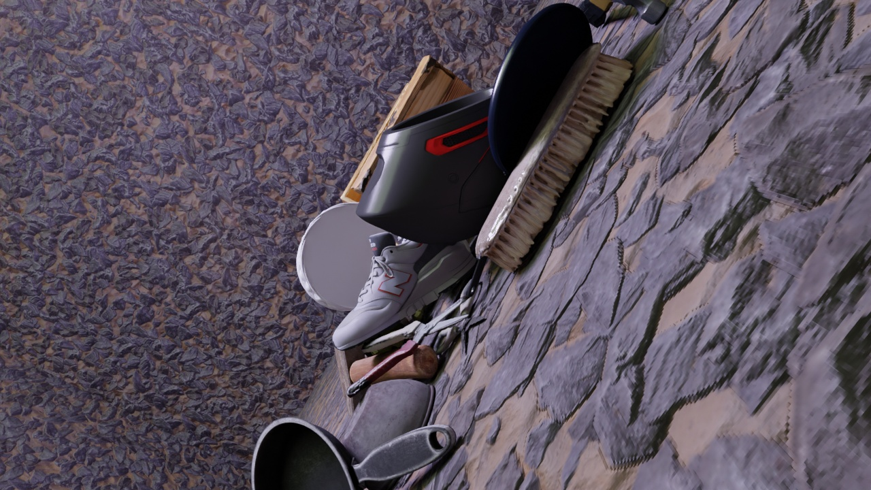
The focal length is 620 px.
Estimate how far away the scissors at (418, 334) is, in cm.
80.2
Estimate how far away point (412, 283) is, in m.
0.85
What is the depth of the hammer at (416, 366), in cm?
90.8
